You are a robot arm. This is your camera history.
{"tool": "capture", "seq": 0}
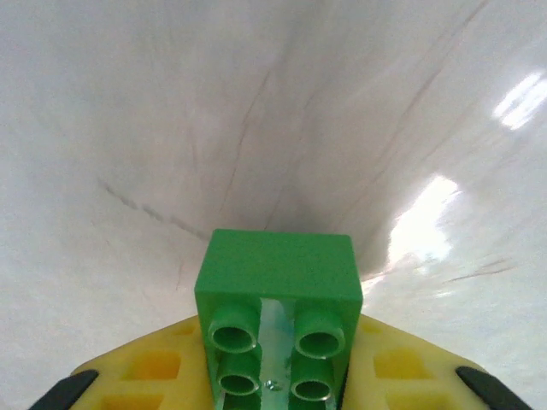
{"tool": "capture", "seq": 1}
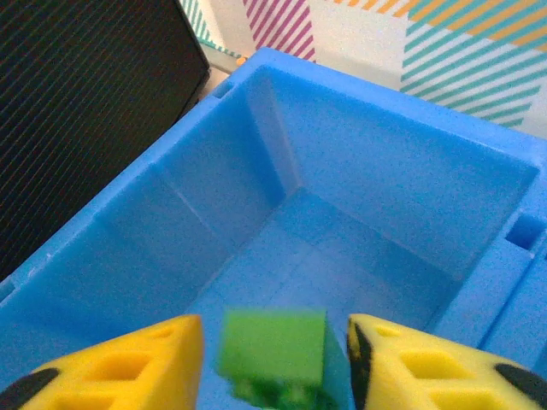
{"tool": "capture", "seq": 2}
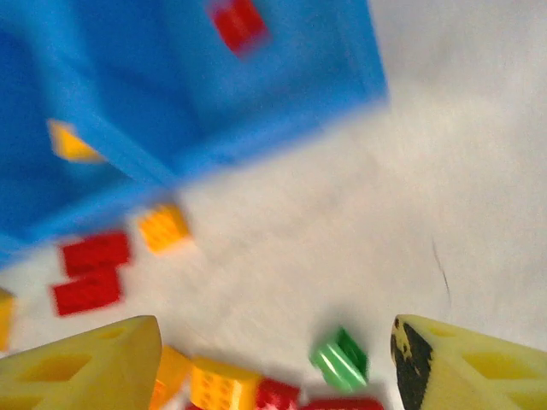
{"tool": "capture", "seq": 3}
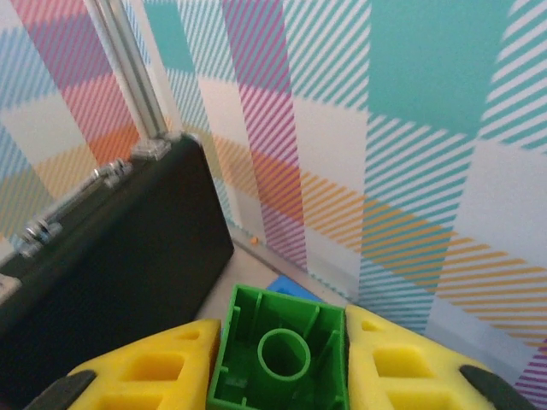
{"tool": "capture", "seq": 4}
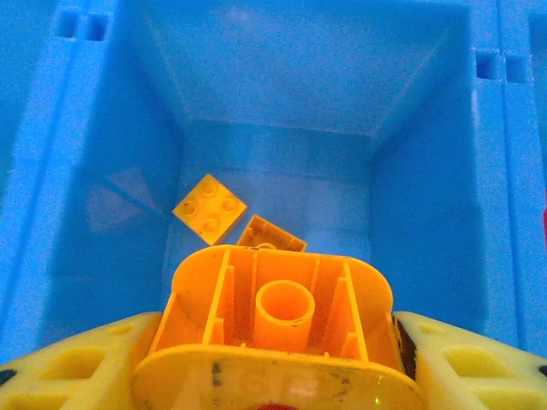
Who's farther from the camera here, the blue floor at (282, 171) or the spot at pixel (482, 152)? The blue floor at (282, 171) is the more distant one.
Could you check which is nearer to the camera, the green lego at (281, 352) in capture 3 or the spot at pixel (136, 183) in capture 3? The green lego at (281, 352) in capture 3 sits closer.
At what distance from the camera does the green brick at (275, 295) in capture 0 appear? Estimated at 6.3 centimetres.
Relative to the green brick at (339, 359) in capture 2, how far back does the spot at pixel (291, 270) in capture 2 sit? The spot at pixel (291, 270) in capture 2 is farther by 3.9 centimetres.
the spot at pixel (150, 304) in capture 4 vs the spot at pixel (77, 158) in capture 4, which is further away The spot at pixel (150, 304) in capture 4, it's more distant.
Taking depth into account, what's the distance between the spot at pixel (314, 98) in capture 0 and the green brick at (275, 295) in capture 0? roughly 4.4 centimetres
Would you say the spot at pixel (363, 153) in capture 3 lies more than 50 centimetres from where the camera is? no
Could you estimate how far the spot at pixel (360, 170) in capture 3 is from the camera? Maybe 32.3 centimetres.
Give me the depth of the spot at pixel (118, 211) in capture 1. Approximately 15.5 centimetres.
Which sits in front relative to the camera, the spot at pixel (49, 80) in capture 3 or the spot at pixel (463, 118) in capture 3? The spot at pixel (463, 118) in capture 3 is the nearer one.
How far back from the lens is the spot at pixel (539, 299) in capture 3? I'd say 25.6 centimetres.
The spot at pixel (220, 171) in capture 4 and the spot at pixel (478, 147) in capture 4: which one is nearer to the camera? The closer one is the spot at pixel (478, 147) in capture 4.
